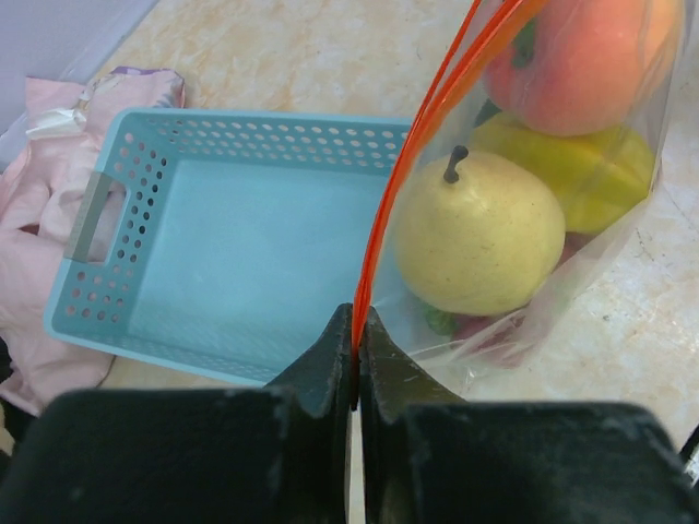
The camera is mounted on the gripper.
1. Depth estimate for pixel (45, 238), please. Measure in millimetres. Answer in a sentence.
The camera sees pixel (45, 238) at a depth of 399 millimetres.
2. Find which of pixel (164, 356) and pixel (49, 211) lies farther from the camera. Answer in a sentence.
Seen from the camera, of pixel (164, 356) and pixel (49, 211) the further one is pixel (49, 211).
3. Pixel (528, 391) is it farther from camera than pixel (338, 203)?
no
